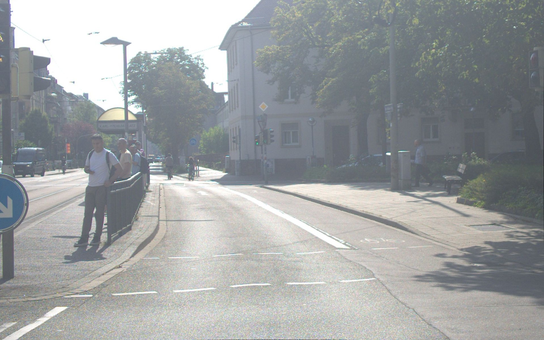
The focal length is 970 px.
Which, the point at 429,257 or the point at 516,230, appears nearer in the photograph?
the point at 429,257

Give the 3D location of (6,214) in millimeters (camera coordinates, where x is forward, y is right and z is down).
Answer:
(10731, -2917, 532)

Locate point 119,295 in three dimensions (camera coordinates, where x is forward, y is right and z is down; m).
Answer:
(10.62, -1.65, 1.40)

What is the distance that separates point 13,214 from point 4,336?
2644 mm

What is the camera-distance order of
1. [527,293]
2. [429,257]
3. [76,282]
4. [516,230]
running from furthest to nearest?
[516,230]
[429,257]
[76,282]
[527,293]

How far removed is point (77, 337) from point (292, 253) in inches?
302

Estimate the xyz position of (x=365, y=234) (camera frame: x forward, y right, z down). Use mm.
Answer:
(18971, 1861, 1325)

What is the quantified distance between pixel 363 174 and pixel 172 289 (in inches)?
1274

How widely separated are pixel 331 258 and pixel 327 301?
451 centimetres

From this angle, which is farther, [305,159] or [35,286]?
[305,159]

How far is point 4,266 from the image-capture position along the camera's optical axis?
10.9m

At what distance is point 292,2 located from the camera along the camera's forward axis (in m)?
62.0

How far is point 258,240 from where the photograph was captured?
17.6 meters

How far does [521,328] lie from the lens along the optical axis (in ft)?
27.3

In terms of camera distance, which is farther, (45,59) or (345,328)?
(45,59)

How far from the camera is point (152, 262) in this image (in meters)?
13.9

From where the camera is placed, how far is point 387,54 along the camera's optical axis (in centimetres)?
4078

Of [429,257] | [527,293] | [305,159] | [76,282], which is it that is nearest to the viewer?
[527,293]

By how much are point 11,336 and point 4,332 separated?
0.23m

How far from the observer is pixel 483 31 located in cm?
1956

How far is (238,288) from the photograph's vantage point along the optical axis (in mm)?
11124

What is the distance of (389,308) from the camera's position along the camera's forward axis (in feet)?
31.8

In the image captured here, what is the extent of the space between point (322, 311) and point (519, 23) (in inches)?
533
